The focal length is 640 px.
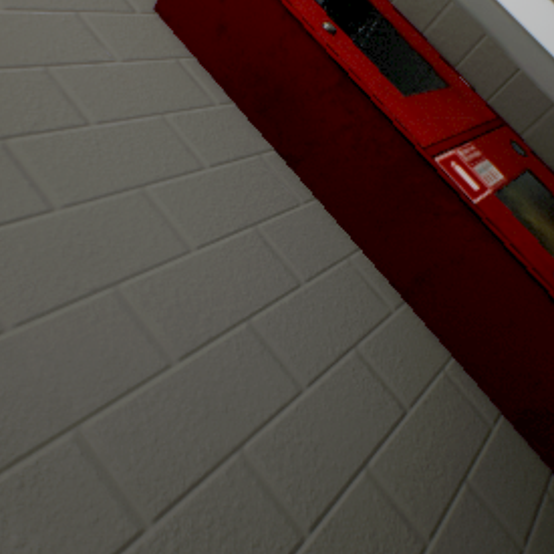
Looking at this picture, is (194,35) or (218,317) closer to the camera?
(218,317)

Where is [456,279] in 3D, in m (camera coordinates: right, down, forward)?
(0.41, 0.00, 1.46)

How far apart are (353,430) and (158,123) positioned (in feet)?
2.51

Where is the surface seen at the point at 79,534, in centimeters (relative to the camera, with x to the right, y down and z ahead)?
(-24, 31, 83)

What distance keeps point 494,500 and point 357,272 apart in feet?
1.82

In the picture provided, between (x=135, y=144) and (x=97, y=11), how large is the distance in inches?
17.8

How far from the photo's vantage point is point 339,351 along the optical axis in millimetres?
1308

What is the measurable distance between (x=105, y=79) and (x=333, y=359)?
777mm

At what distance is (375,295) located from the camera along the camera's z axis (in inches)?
59.0

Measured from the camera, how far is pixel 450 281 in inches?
58.0

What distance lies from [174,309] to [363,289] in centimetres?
52

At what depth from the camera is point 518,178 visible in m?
1.68

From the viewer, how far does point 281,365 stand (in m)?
1.19

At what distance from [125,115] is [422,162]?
0.65 m

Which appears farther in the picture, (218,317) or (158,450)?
(218,317)

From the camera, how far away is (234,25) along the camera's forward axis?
1.57 m

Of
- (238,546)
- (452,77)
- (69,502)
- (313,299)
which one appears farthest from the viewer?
(452,77)

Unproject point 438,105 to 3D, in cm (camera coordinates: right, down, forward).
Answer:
(42, -45, 165)

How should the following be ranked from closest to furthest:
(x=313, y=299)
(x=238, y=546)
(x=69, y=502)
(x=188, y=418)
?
(x=69, y=502) < (x=238, y=546) < (x=188, y=418) < (x=313, y=299)

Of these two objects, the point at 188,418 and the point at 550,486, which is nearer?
the point at 188,418

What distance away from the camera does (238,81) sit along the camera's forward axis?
1.62 meters

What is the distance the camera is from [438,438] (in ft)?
4.35

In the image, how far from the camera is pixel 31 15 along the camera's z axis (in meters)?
1.38
